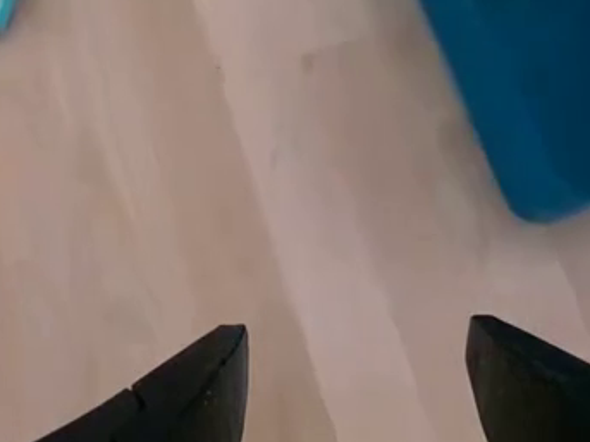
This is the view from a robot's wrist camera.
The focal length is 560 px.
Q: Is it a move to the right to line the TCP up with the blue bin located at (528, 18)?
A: Yes.
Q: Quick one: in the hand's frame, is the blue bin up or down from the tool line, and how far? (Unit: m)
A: 0.065 up
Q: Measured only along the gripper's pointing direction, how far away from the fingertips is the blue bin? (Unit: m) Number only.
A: 0.264
